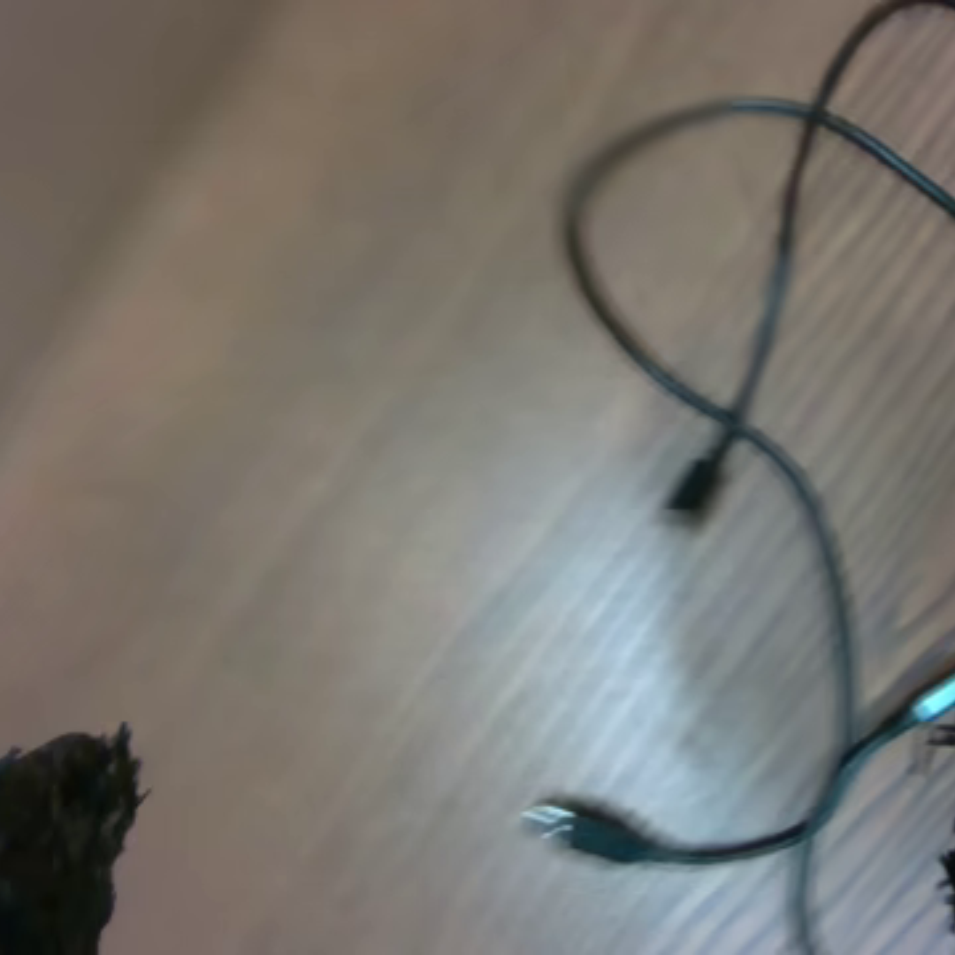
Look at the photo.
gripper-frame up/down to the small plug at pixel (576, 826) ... 18 centimeters down
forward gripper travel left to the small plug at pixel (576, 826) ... 16 centimeters
